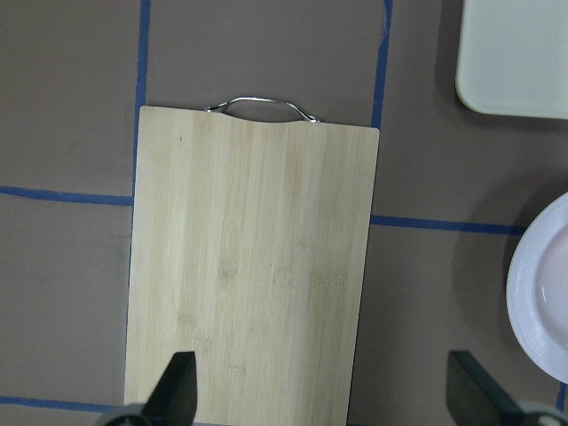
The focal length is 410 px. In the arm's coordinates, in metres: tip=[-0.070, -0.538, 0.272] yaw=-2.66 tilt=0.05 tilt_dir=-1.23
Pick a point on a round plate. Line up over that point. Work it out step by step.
Round plate: at (537, 280)
Where the gripper would land: (298, 254)
Gap right in the image ≈ 0.241 m
Gap up in the image ≈ -0.030 m
Image right, in the arm's axes = (cos(yaw), sin(yaw)) = (cos(-2.66), sin(-2.66)) = (-0.886, -0.463)
Image up, in the arm's axes = (-sin(yaw), cos(yaw)) = (0.463, -0.886)
Move = gap right × image right + gap up × image up = 0.241 × (-0.886, -0.463) + (-0.030) × (0.463, -0.886) = (-0.227, -0.085) m
New position = tip + move = (-0.070, -0.538) + (-0.227, -0.085) = (-0.297, -0.623) m
Length of the move = √((-0.227)² + (-0.085)²) = 0.242 m
Lined up already (within 0.02 m)? 0.242 ≥ 0.02, so no
